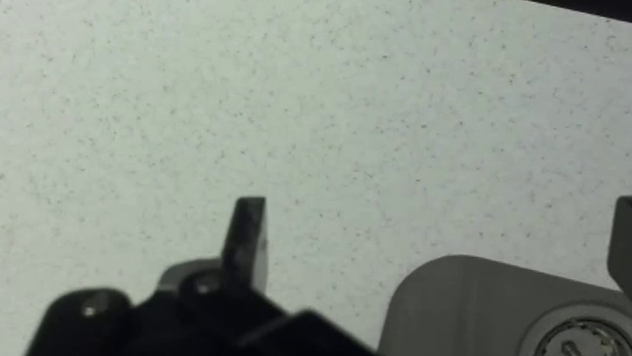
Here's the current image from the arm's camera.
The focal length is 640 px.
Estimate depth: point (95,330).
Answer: roughly 4.1 inches
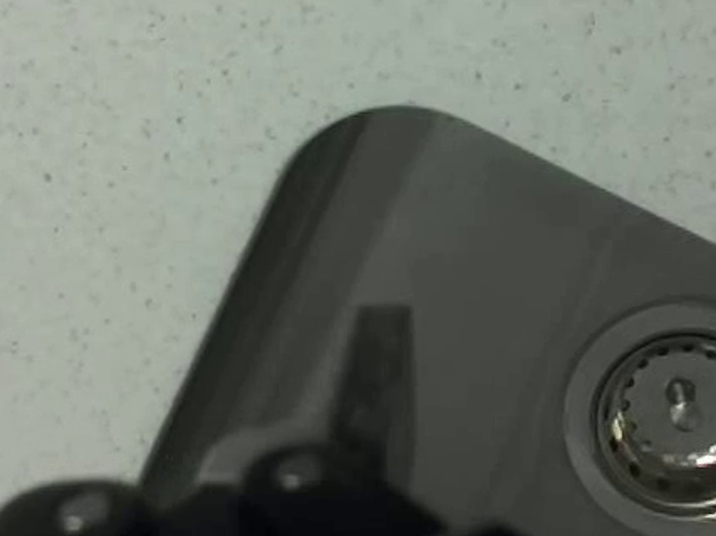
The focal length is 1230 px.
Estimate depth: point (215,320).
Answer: roughly 15.9 inches
